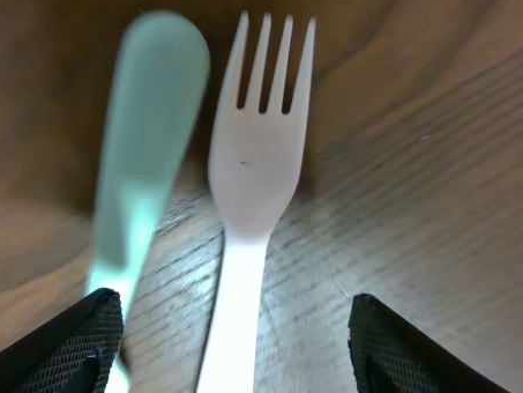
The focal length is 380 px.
To switch this shot from landscape to portrait, suppose you rotate it a quarter turn to the right, clockwise. Would the white fork at (254, 208) then sit above or below the pale green utensil at (139, 150)?
=> below
Counting sideways only, which of the white fork at (254, 208) or the pale green utensil at (139, 150) sits farther from the right side of the frame?
=> the pale green utensil
